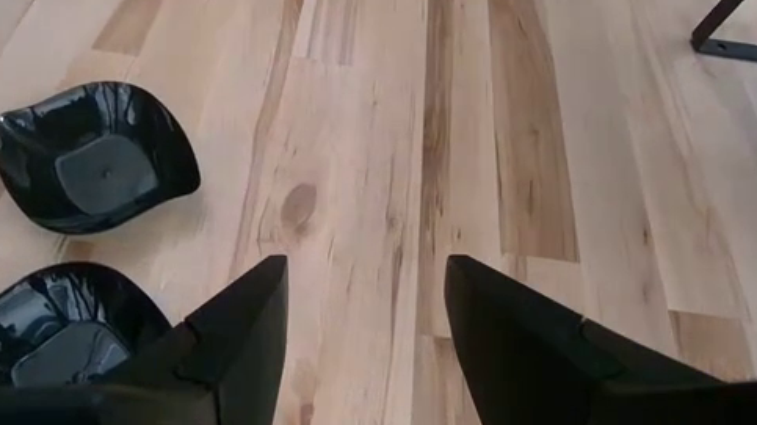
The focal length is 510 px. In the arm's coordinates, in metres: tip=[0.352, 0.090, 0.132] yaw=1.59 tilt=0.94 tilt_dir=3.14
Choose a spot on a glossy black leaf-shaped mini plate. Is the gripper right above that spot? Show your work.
Glossy black leaf-shaped mini plate: pixel (91, 148)
Going straight down, the gripper lands at: (339, 401)
Error right in the image ≈ -0.136 m
Error up in the image ≈ 0.126 m
Image right, in the arm's axes = (cos(yaw), sin(yaw)) = (cos(1.59), sin(1.59)) = (-0.019, 1.000)
Image up, in the arm's axes = (-sin(yaw), cos(yaw)) = (-1.000, -0.019)
Move = error right × image right + error up × image up = -0.136 × (-0.019, 1.000) + 0.126 × (-1.000, -0.019) = (-0.123, -0.138) m
New position = tip + move = (0.352, 0.090) + (-0.123, -0.138) = (0.229, -0.048) m
Length of the move = √((-0.123)² + (-0.138)²) = 0.185 m
Lined up (within 0.02 m)? 0.185 ≥ 0.02, so no
